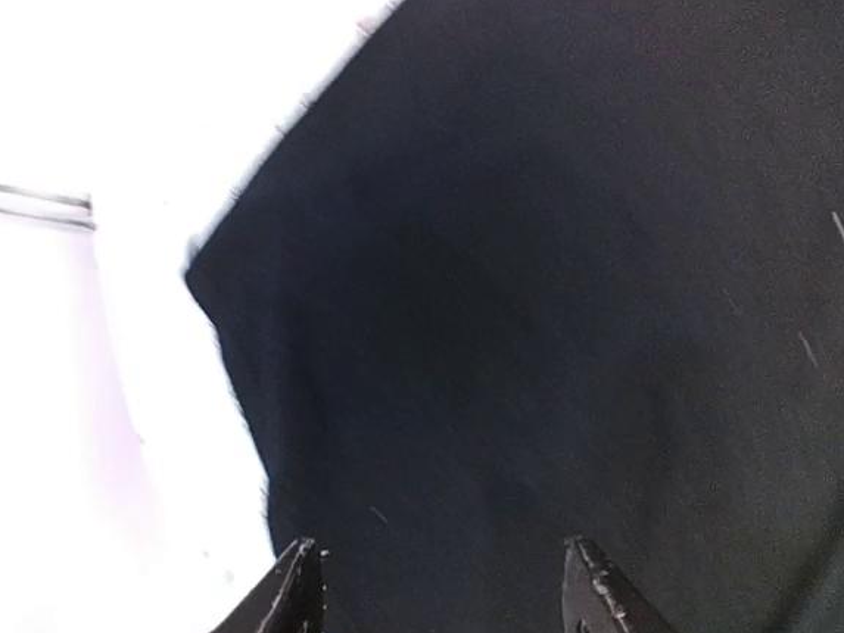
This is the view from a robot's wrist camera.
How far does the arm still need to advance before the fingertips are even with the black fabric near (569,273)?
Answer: 121mm
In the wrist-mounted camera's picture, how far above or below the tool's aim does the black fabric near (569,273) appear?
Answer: 16mm up
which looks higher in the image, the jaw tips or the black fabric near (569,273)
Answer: the black fabric near (569,273)
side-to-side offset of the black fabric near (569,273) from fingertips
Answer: 50mm right
